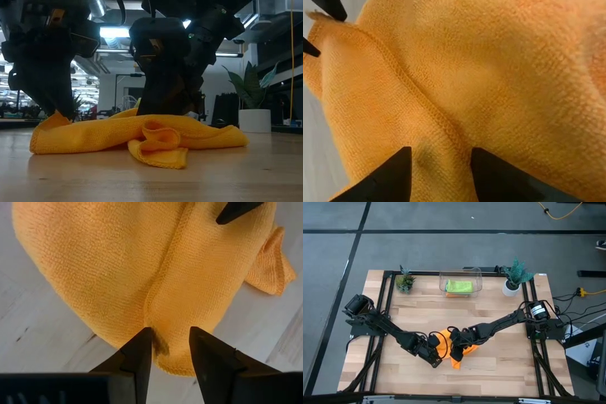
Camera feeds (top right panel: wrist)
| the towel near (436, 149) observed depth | 117mm |
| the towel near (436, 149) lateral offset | 5mm to the left |
